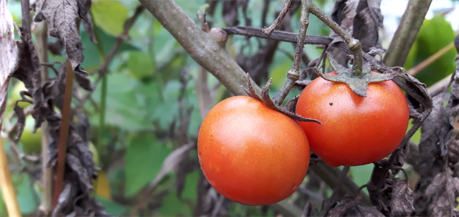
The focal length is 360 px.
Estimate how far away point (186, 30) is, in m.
0.213
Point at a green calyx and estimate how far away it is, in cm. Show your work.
Position in the image: (355, 76)
Endpoints: (316, 69), (391, 79)
Size in the image = √((391 − 316)² + (79 − 69)²) = 76 px
Actual size ≈ 3.5 cm
Distance from the camera = focal length × actual size ÷ size in the image = 360 × 3.5 ÷ 76 = 16.6 cm
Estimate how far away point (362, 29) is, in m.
0.217
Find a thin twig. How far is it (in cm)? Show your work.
Position in the image: (63, 133)
Endpoints: (54, 206), (70, 61)
Size in the image = √((70 − 54)² + (206 − 61)²) = 146 px
Actual size ≈ 9.8 cm
Distance from the camera = focal length × actual size ÷ size in the image = 360 × 9.8 ÷ 146 = 24.2 cm
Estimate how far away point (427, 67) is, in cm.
31.4
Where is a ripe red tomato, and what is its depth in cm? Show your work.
Position in the image: (353, 121)
Endpoints: (297, 113), (407, 124)
Size in the image = √((407 − 297)² + (124 − 113)²) = 111 px
Actual size ≈ 5.0 cm
Distance from the camera = focal length × actual size ÷ size in the image = 360 × 5.0 ÷ 111 = 16.2 cm
